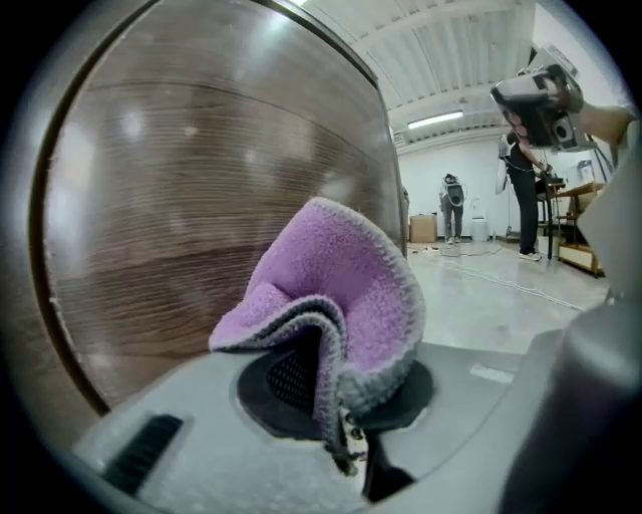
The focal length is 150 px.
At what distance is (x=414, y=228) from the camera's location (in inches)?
133.95

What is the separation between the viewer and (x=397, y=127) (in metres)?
2.916

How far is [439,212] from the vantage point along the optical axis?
10.960 ft

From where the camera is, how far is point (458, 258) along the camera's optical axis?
4.523 feet

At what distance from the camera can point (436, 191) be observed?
3.319m

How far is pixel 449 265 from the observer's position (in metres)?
1.216

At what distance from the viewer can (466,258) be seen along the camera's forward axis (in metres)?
1.333

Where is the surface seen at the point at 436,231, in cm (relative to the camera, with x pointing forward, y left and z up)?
(326.8, -277.2, 53.3)

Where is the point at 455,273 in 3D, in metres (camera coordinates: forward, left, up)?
(1.000, -1.055, -0.169)

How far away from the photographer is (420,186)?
11.736 ft

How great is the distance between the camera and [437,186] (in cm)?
327.7
